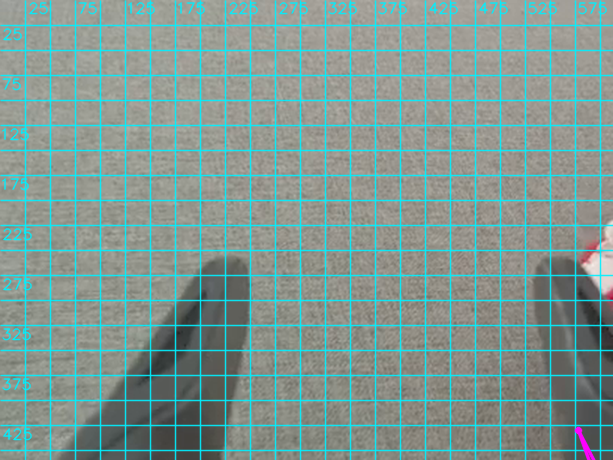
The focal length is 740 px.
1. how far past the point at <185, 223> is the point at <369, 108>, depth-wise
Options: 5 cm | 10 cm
5 cm
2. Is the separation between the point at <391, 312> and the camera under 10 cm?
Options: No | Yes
No
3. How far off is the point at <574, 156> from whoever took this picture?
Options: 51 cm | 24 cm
24 cm
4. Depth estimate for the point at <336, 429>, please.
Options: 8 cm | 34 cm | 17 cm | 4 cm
17 cm
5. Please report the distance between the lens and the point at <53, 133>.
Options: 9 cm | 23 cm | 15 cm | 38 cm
23 cm
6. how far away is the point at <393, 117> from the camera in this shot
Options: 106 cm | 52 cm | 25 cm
25 cm
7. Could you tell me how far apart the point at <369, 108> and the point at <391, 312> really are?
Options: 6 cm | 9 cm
9 cm
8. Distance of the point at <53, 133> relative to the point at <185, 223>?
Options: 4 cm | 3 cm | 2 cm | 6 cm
6 cm
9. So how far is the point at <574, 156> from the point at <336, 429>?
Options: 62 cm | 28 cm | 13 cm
13 cm
